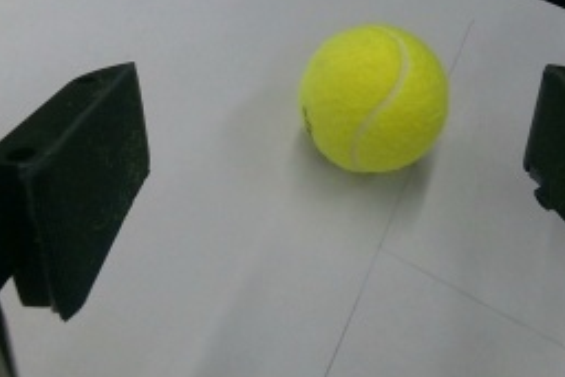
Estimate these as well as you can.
the tennis ball at (374,82) width (real) = 6.1 centimeters
